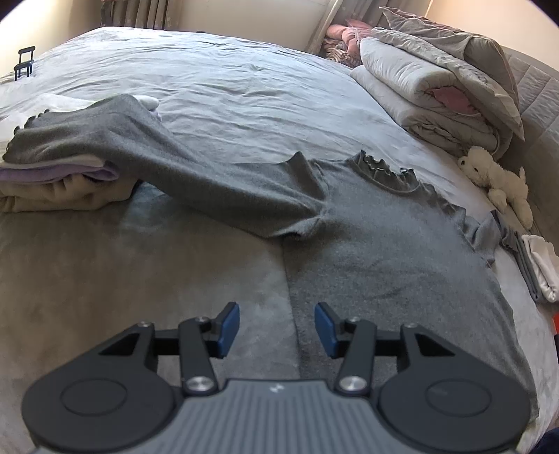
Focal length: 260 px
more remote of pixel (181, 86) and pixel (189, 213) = pixel (181, 86)
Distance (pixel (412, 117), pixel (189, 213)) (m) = 0.72
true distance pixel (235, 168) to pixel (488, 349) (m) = 0.40
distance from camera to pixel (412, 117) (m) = 0.64
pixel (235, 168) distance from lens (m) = 0.30
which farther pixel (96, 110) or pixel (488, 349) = pixel (488, 349)
